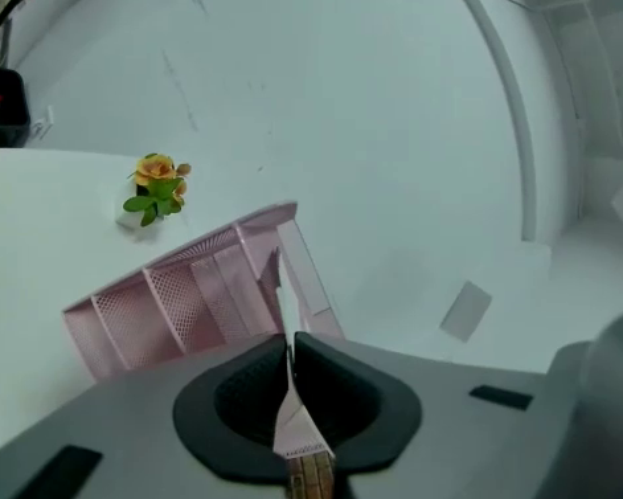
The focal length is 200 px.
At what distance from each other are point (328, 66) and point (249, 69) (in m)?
0.205

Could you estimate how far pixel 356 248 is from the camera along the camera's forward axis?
0.585 m

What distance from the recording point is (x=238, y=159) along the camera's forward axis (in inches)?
17.46

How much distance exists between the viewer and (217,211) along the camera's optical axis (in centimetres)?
46.9

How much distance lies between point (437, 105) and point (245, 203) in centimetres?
65.8

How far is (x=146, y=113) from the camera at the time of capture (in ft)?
1.134

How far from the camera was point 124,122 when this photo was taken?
335mm

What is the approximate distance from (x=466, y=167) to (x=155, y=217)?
0.880 m

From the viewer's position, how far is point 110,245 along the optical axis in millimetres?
213

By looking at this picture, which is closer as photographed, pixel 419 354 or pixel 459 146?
pixel 459 146

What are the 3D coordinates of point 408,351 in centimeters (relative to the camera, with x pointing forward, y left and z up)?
(72.8, -39.4, -41.0)

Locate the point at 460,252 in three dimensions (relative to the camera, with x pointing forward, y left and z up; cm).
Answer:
(68.8, -57.9, -1.3)

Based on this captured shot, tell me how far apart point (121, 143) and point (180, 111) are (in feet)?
0.623

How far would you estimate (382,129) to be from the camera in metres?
0.489

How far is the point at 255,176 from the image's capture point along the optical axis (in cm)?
46.6

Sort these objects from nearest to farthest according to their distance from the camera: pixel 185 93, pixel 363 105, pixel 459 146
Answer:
pixel 185 93 < pixel 363 105 < pixel 459 146

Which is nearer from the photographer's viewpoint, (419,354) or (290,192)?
(290,192)

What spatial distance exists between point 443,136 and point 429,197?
0.673ft

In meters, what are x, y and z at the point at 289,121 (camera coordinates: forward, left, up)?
(0.440, 0.051, 0.319)

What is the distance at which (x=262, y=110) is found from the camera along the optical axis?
16.45 inches

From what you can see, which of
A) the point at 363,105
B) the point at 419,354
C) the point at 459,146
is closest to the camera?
the point at 363,105

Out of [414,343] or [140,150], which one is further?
[414,343]

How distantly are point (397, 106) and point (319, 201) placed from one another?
36.2cm
